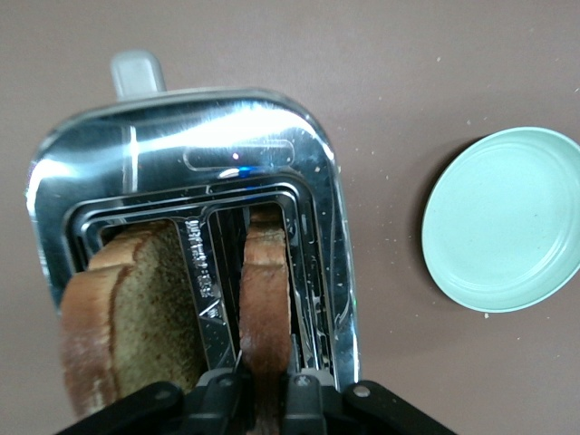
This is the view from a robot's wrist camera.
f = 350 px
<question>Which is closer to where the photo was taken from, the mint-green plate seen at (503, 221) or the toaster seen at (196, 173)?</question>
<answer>The toaster</answer>
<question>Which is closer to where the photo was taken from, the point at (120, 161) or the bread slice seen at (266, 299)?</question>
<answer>The bread slice seen at (266, 299)</answer>
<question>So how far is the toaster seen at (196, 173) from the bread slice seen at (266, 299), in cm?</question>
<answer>6.9 cm</answer>
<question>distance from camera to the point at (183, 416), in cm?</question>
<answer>10.2 cm</answer>
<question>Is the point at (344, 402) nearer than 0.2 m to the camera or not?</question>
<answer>Yes</answer>
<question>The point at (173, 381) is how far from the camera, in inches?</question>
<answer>7.2 in</answer>
